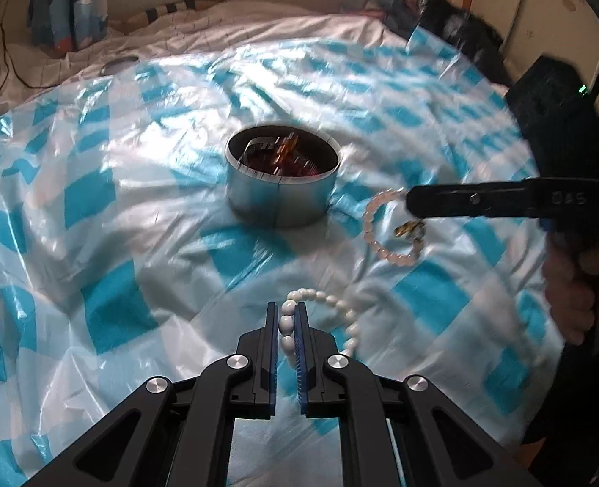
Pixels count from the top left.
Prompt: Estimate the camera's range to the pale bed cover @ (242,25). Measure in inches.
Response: 21.2

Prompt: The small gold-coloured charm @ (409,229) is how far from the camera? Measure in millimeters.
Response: 146

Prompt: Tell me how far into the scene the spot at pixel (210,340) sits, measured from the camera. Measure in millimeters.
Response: 149

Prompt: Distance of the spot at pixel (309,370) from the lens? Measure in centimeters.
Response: 7.8

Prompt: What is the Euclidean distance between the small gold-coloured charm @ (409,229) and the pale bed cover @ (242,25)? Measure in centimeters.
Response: 76.3

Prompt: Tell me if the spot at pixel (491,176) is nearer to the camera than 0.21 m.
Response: No.

